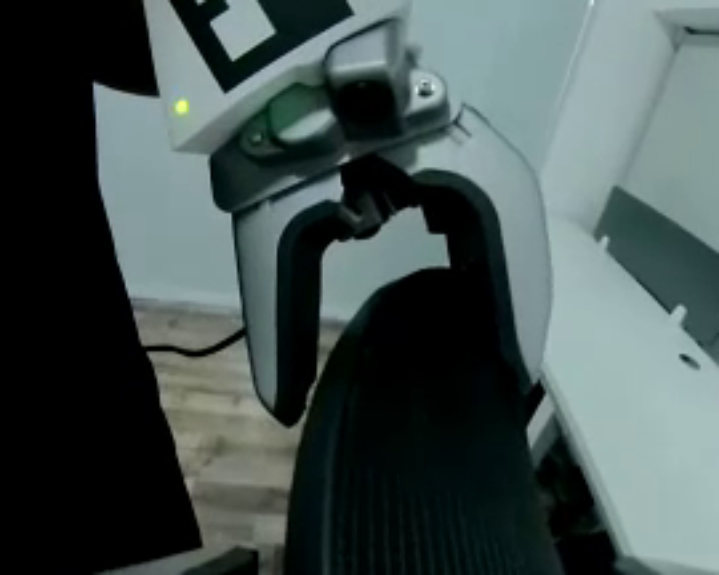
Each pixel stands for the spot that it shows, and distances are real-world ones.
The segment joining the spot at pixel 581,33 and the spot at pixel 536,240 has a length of 1.8 meters.
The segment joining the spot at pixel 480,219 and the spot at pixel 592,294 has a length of 1.1 meters.
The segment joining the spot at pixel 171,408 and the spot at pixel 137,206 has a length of 0.9 meters.
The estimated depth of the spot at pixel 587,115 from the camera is 1.6 meters.
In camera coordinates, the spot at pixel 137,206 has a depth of 1.8 meters.
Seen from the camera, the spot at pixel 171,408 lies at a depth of 1.5 meters.
